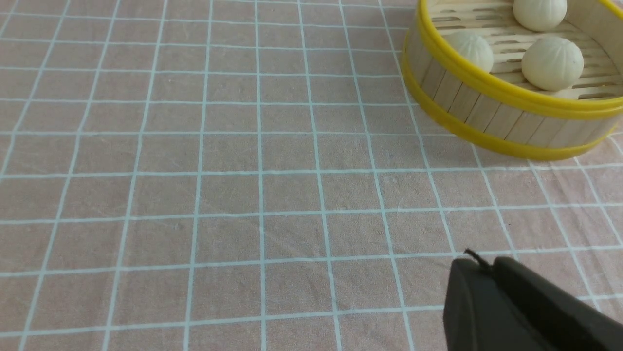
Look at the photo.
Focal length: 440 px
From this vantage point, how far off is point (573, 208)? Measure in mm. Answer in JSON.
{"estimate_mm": 368}
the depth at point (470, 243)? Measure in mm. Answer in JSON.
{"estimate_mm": 340}
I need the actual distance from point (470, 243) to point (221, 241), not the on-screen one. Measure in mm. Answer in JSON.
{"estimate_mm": 189}
